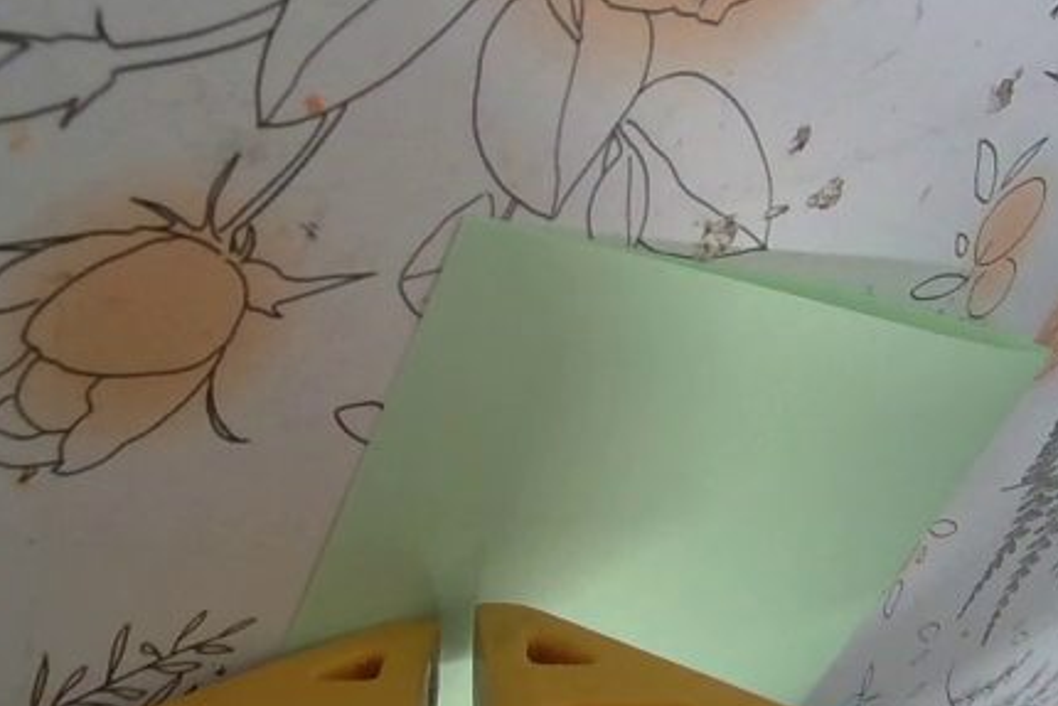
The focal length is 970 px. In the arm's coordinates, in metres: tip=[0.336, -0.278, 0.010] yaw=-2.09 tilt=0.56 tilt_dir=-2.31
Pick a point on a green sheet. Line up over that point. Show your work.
Green sheet: at (680, 456)
Where the gripper would land: (442, 643)
Error right in the image: about 0.030 m
Error up in the image: about 0.010 m
Image right, in the arm's axes = (cos(yaw), sin(yaw)) = (cos(-2.09), sin(-2.09)) = (-0.496, -0.868)
Image up, in the arm's axes = (-sin(yaw), cos(yaw)) = (0.868, -0.496)
Move = error right * image right + error up * image up = 0.030 * (-0.496, -0.868) + 0.010 * (0.868, -0.496) = (-0.006, -0.031) m
Goal = tip + move = (0.336, -0.278) + (-0.006, -0.031) = (0.330, -0.309) m
Length of the move = sqrt((-0.006)^2 + (-0.031)^2) = 0.032 m
Lined up to begin with (within 0.02 m)? 0.032 >= 0.02, so no
